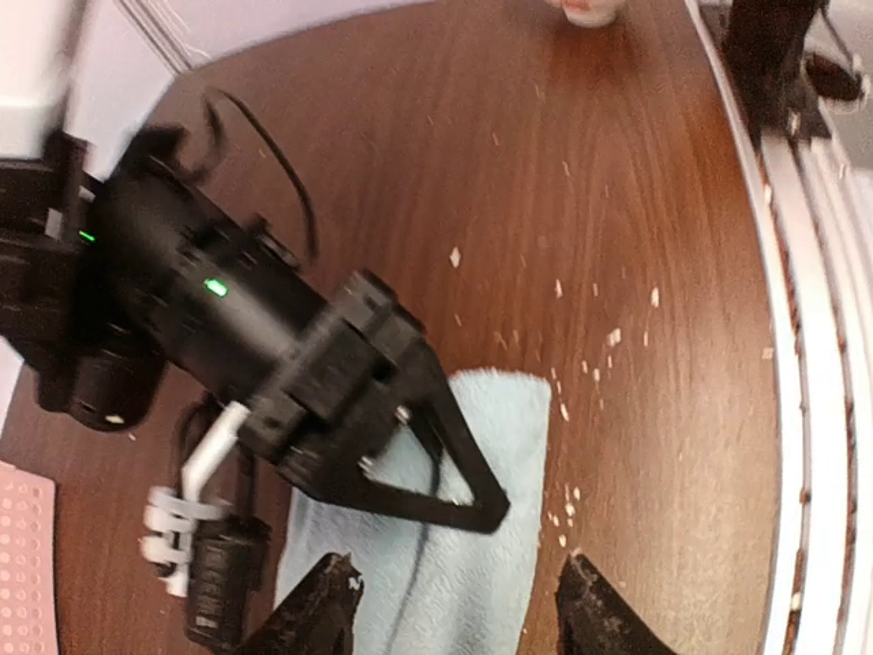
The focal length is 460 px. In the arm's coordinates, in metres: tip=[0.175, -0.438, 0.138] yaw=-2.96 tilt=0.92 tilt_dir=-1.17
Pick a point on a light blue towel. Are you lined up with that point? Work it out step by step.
Light blue towel: pixel (446, 592)
Going straight down, the gripper lands at: (518, 566)
Error right in the image ≈ -0.032 m
Error up in the image ≈ -0.011 m
Image right, in the arm's axes = (cos(yaw), sin(yaw)) = (cos(-2.96), sin(-2.96)) = (-0.984, -0.181)
Image up, in the arm's axes = (-sin(yaw), cos(yaw)) = (0.181, -0.984)
Move = error right * image right + error up * image up = -0.032 * (-0.984, -0.181) + (-0.011) * (0.181, -0.984) = (0.029, 0.017) m
New position = tip + move = (0.175, -0.438) + (0.029, 0.017) = (0.204, -0.421) m
Length of the move = sqrt(0.029^2 + 0.017^2) = 0.034 m
Lined up (within 0.02 m)? 0.034 >= 0.02, so no
